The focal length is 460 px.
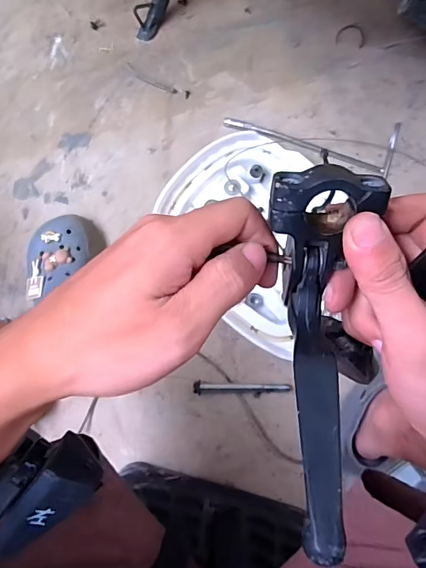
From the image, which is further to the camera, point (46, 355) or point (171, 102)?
point (171, 102)

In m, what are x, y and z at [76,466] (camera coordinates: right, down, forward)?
(-0.071, 0.095, 0.241)

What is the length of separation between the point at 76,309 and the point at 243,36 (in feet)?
2.464

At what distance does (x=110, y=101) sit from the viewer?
2.507ft

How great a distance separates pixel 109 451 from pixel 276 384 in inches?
10.72

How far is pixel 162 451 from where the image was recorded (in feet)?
2.305

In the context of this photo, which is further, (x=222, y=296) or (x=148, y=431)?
(x=148, y=431)

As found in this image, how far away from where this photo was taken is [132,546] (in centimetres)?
41.9

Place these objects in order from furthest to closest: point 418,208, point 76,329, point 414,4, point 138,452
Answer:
point 138,452 → point 414,4 → point 418,208 → point 76,329

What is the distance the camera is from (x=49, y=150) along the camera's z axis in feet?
2.472

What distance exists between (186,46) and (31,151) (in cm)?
32.5

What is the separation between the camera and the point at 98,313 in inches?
7.26

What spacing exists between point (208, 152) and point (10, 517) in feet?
1.959

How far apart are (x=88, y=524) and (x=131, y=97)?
0.645m

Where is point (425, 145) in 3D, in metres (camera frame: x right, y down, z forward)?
(0.355, -0.232, 0.762)

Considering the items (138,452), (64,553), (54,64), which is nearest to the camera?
(64,553)

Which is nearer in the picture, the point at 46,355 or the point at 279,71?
the point at 46,355

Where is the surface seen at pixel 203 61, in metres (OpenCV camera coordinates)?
(-0.016, -0.388, 0.776)

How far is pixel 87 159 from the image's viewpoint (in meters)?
0.753

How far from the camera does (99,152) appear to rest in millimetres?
754

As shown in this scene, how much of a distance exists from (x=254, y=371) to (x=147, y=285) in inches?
21.78

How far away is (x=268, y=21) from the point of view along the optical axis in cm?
78.6

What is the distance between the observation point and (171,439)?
2.315 feet
